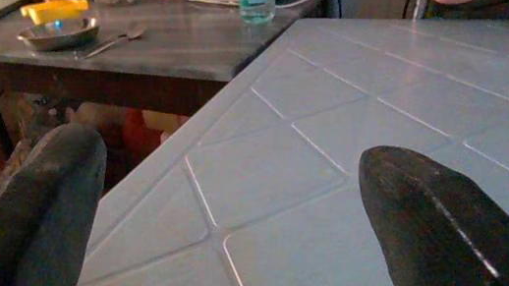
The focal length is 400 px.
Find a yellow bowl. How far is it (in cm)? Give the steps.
Location: (43, 13)
Opposite edges: (23, 16), (87, 4)
Span in the image = √((87 - 23)² + (16 - 4)²) = 65 px
Physical span ≈ 13.6 cm
Distance = focal length × physical span / span in the image = 400 × 13.6 / 65 = 83.7 cm
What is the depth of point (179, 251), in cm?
23.0
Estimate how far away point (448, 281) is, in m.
0.066
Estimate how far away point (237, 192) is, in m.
0.276
